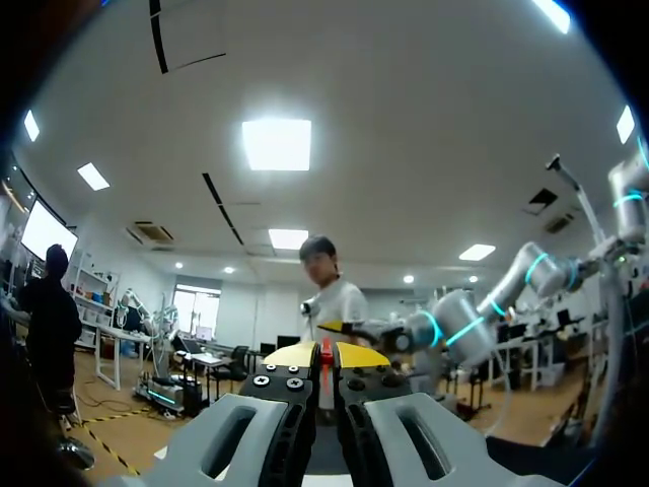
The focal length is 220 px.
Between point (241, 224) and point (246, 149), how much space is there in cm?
143.7

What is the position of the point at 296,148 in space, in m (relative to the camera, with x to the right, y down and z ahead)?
(-0.281, -0.879, 1.691)

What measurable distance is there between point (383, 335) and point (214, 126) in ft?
6.45

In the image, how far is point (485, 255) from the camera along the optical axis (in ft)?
12.52

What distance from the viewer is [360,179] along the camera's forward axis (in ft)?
7.00

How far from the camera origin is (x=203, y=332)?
14.661 ft

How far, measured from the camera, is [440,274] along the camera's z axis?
14.750 feet

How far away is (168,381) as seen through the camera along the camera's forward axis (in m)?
1.57

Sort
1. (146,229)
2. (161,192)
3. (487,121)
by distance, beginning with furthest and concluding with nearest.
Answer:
(146,229)
(161,192)
(487,121)

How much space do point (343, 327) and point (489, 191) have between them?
8.990ft

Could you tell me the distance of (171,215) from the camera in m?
2.56

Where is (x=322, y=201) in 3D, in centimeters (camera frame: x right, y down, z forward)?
(-7.4, -57.7, 247.5)

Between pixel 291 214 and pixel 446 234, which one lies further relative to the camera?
pixel 446 234

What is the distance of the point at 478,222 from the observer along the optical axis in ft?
8.93

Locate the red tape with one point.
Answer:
(326, 357)

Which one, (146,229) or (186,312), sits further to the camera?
(186,312)

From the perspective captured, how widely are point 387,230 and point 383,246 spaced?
478 mm

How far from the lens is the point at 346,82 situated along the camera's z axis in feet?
3.90
